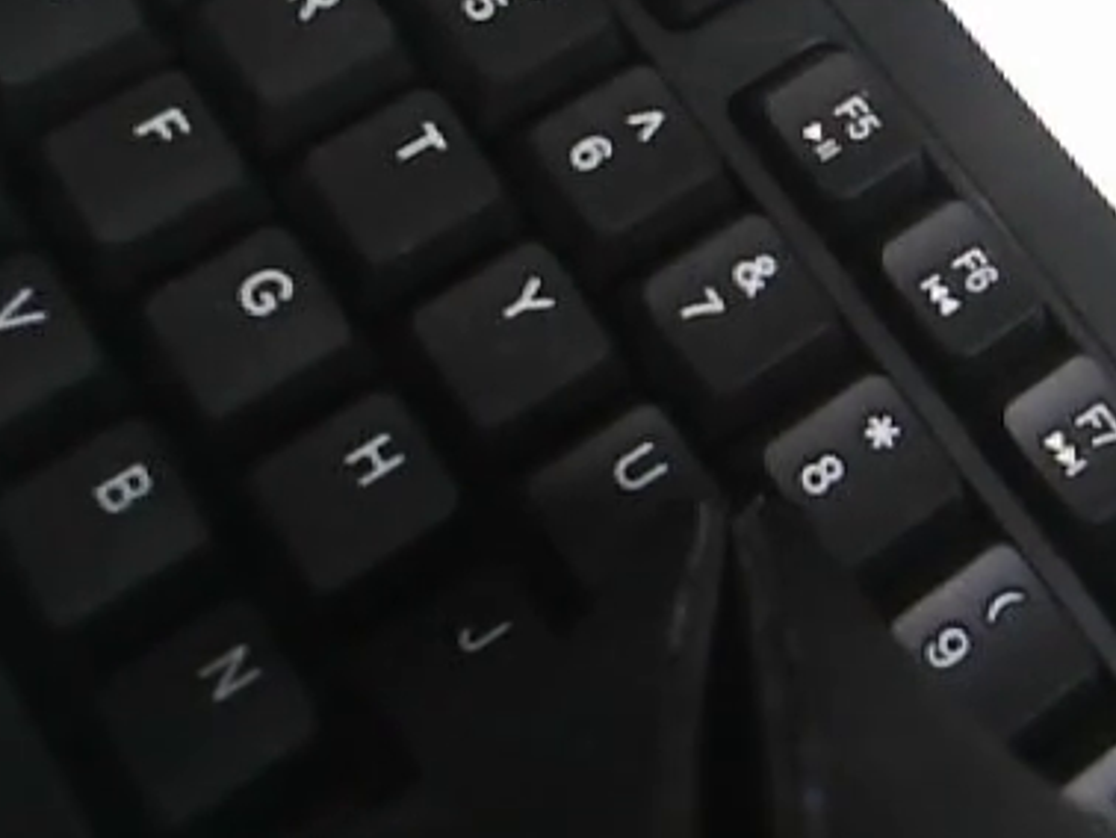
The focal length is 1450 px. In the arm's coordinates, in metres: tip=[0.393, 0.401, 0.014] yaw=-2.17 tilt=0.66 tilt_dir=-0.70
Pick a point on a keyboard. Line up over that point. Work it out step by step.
Keyboard: pixel (370, 146)
Where the gripper would land: (720, 687)
Offset right in the picture ≈ -0.034 m
Offset up in the picture ≈ 0.048 m
Picture right, in the arm's axes = (cos(yaw), sin(yaw)) = (cos(-2.17), sin(-2.17)) = (-0.564, -0.826)
Picture up, in the arm's axes = (-sin(yaw), cos(yaw)) = (0.826, -0.564)
Move = offset right × picture right + offset up × picture up = -0.034 × (-0.564, -0.826) + 0.048 × (0.826, -0.564) = (0.059, 0.001) m
Target = tip + move = (0.393, 0.401) + (0.059, 0.001) = (0.452, 0.402) m
Distance to move = √(0.059² + 0.001²) = 0.059 m
Lined up before the move (within 0.02 m)? 0.059 ≥ 0.02, so no
